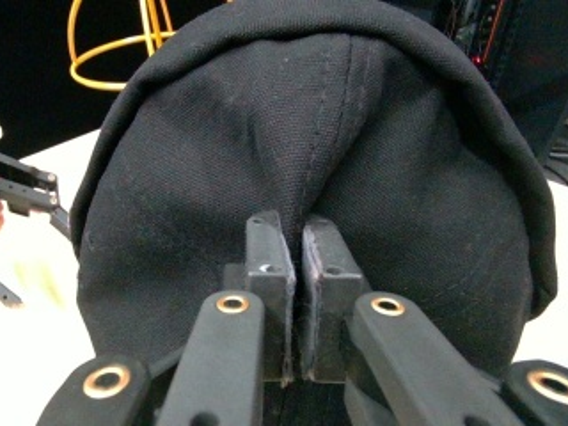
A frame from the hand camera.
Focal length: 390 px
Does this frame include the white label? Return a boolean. False
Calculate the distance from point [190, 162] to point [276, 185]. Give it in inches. 1.2in
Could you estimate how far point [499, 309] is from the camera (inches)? 5.0in
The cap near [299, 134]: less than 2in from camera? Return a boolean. False
